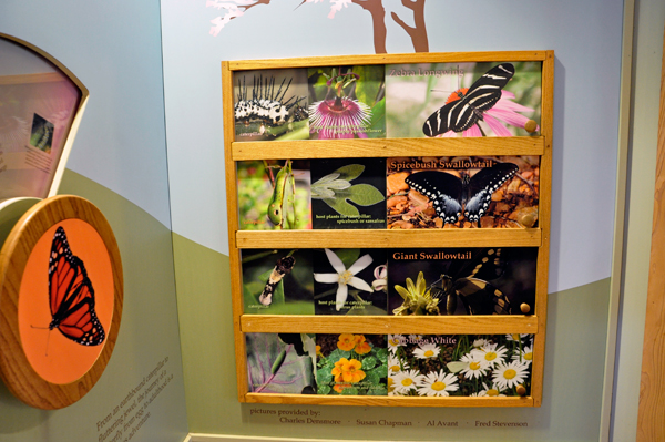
What depth does the camera see the photograph of butterfly at <463, 99> at in feet?
4.0 ft
Find the distance between the giant swallowtail butterfly photo at <463, 280> and the photo of leaves at <348, 193>. Give it in feet.
1.3 ft
I'm about to grab the butterfly display board at <391, 227>. How wide is it in feet?
2.8 ft
Give me the width of the wooden display frame at <391, 237>, please. Give it in feet.
2.8 ft
Can you tell how far the wooden display frame at <391, 237> is from the camera in feet?
4.1 ft
Would the photo of leaves at <348, 193> go between two walls 0.41 ft apart?
nope
